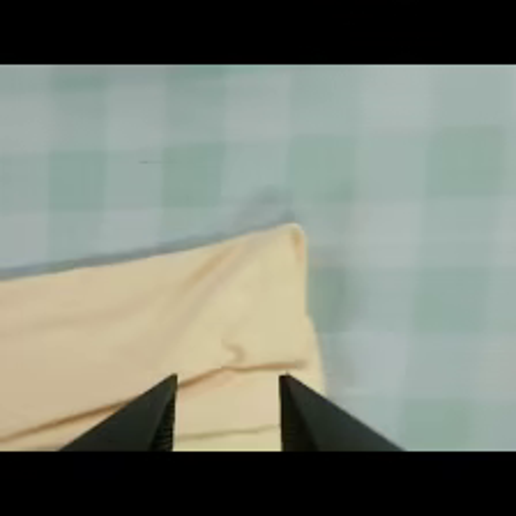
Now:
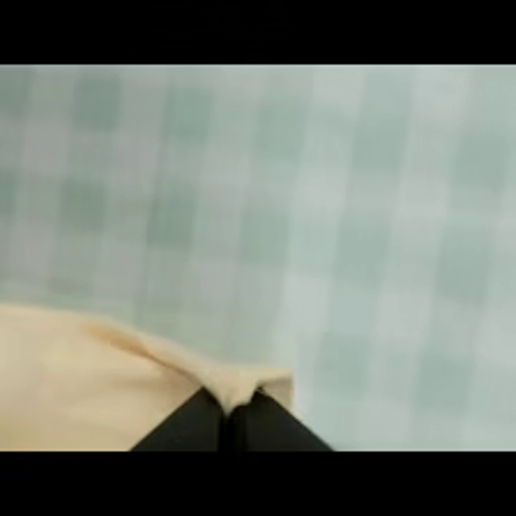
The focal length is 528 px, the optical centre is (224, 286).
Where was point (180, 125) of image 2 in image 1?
[72, 185]
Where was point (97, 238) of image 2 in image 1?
out of view
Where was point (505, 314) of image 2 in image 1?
out of view
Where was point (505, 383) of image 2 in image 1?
out of view
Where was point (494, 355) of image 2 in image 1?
out of view
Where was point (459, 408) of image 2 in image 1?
out of view
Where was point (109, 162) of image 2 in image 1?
out of view
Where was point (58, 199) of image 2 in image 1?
out of view
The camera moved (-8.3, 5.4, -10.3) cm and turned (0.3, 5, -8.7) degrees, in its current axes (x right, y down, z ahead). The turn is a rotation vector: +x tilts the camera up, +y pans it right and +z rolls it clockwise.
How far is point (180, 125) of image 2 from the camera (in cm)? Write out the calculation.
In image 1: (72, 185)
Lens distortion: small
Corrected for the turn = (72, 185) rotated by (-0.3, -5, 8.7) degrees = (39, 159)
Shift in x = 39 − 180 = -141 px
Pixels from centre = 39 − 224 = -185 px
Depth = (focal length × move right − pixels from centre × move ahead) / shift = (528 × (-8.3) − (-185) × (-10.3)) / (-141) = (-4382.4 − 1905.5) / (-141) = -6287.9 / (-141) = 44.6 cm
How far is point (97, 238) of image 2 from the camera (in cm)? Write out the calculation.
In image 1: out of view, so can't triangulate
Depth ≈ 45.9 cm
